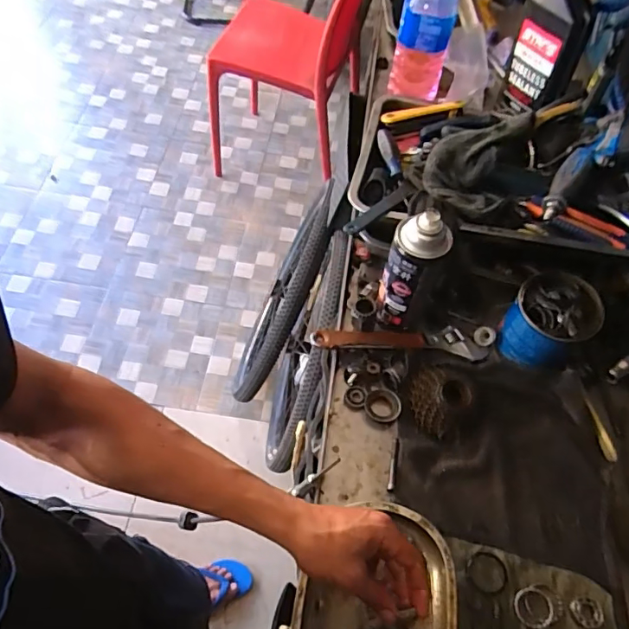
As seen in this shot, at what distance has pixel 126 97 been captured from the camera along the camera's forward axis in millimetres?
2432

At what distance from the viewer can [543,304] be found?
627 mm

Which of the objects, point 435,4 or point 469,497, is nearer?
point 469,497

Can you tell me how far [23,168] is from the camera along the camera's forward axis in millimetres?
2049

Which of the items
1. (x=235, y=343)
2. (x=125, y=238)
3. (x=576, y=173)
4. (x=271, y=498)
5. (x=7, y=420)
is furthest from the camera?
(x=125, y=238)

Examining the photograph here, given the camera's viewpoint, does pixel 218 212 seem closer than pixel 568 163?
No

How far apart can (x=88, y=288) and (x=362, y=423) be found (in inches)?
56.98

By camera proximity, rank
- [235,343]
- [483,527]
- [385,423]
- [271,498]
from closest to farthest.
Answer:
[271,498]
[483,527]
[385,423]
[235,343]

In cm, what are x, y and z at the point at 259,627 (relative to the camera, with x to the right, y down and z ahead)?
(-13.7, 78.7, 117.8)

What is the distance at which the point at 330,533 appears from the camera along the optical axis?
40.8 cm

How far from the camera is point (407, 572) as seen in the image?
0.422 metres

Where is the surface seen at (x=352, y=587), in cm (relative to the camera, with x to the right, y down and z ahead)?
(3.3, 23.6, 41.0)

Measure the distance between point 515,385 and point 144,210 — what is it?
171.5cm

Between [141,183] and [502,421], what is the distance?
1.834 meters

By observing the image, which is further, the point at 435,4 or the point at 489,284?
the point at 435,4

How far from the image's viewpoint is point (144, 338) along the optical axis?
169.6cm

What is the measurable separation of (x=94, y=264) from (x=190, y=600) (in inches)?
57.36

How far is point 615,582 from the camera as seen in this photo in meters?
0.516

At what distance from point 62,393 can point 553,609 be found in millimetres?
522

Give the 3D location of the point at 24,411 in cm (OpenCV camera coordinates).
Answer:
(-21.6, 7.5, 37.2)

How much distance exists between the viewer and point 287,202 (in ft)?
6.870

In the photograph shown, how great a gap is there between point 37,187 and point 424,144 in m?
1.748

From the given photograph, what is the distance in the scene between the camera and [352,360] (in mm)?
665
